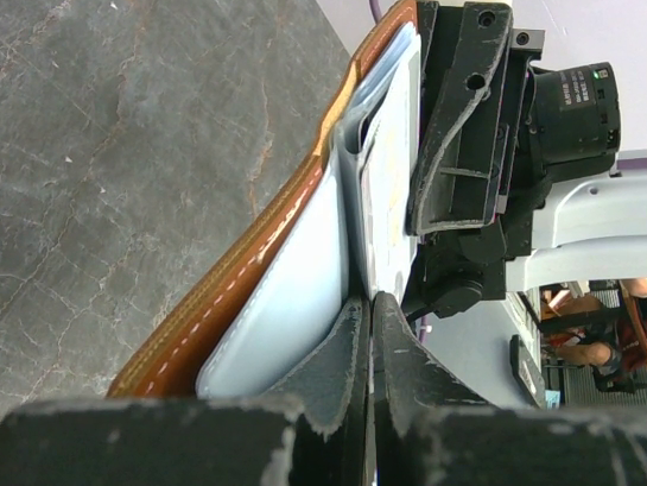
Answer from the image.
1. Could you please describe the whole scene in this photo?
A black gripper is closed around the edge of a brown leather item with pale stitching, which has a pale lining and clear plastic sleeves inside. Behind it is a dark grey surface with thin, vein-like cracks. On the right there is black robotic hardware, with white surfaces and part of a person in the background.
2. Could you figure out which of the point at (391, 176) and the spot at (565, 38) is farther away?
The spot at (565, 38)
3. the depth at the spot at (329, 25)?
About 0.599 m
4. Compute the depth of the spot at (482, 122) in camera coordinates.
About 0.227 m
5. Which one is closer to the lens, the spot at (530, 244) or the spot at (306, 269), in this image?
The spot at (306, 269)
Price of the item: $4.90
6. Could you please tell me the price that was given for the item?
The price given is $4.90.
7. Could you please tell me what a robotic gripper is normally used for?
It is normally used for grasping and holding objects.
